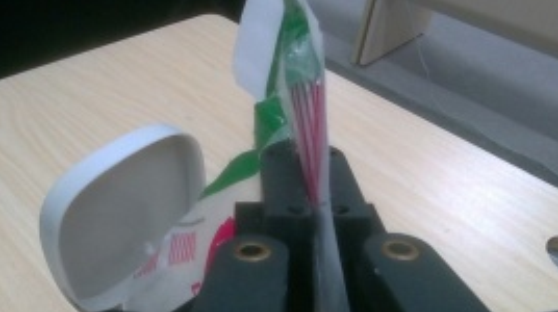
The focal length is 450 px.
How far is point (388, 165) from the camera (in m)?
0.452
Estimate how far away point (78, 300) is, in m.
0.177
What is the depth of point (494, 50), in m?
2.188
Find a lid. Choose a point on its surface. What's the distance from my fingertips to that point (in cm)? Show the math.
Where the fingertips would meet: at (290, 172), depth ≈ 11.2 cm
Lid: at (121, 196), depth ≈ 17.6 cm
Ahead = object depth - fingertip depth = 17.6 - 11.2 = 6.4 cm
Right of the fingertips ≈ -6.1 cm
Down from the fingertips ≈ 1.3 cm
Straight-line distance = √(ahead² + right² + down²) = √(6.4² + (-6.1)² + 1.3²) = 8.9 cm
